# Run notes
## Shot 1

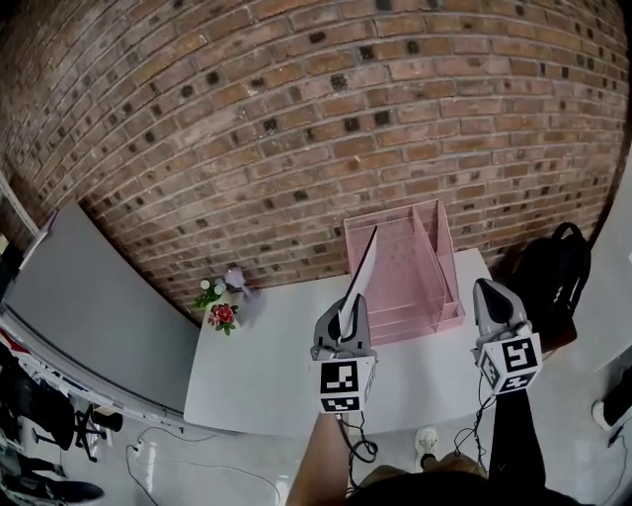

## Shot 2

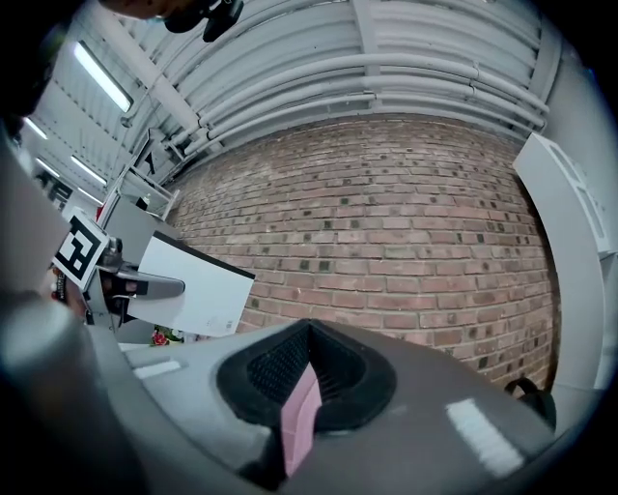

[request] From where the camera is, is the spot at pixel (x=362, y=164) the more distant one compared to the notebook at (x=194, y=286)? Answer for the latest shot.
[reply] Yes.
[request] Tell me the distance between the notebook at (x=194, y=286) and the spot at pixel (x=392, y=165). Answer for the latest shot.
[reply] 0.866 m.
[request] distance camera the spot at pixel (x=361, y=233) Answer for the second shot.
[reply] 0.537 m.
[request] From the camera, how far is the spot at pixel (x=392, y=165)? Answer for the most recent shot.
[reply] 0.610 m.
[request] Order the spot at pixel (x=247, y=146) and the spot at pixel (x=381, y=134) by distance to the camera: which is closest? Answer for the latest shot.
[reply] The spot at pixel (x=381, y=134).
